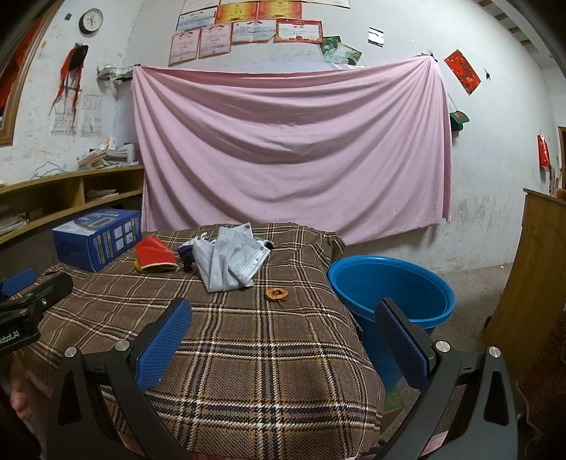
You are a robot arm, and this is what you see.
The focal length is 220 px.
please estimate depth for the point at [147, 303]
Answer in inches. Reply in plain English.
Measured from the camera, the point at [147, 303] is 8.4 in away.
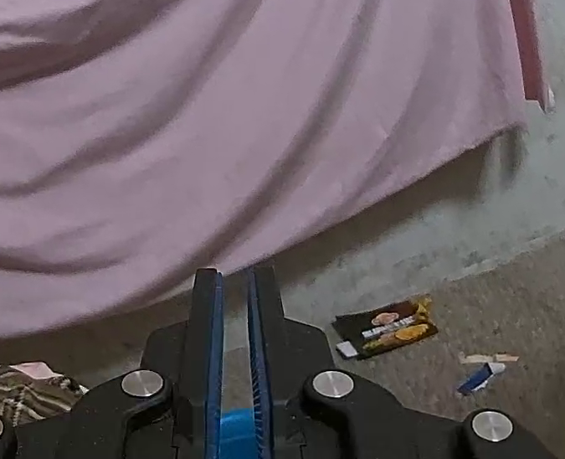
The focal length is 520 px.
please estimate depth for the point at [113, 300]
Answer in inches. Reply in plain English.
Measured from the camera, the point at [113, 300] is 35.5 in away.
